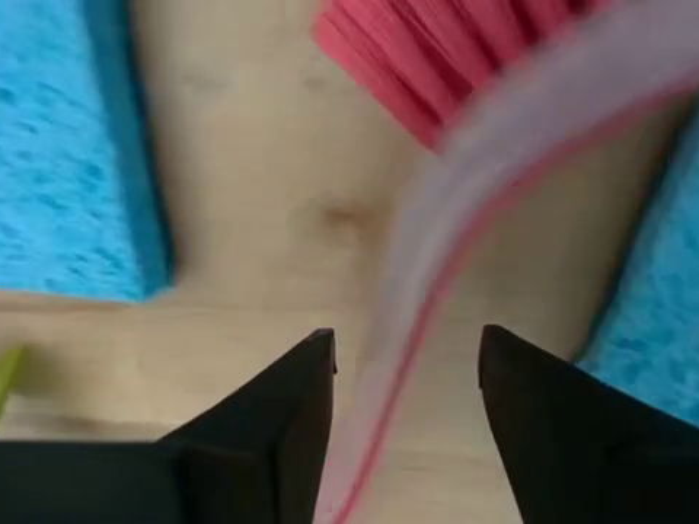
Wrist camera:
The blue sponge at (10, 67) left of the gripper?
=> yes
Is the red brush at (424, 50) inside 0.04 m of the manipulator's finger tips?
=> no
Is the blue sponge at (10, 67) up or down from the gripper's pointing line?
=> up
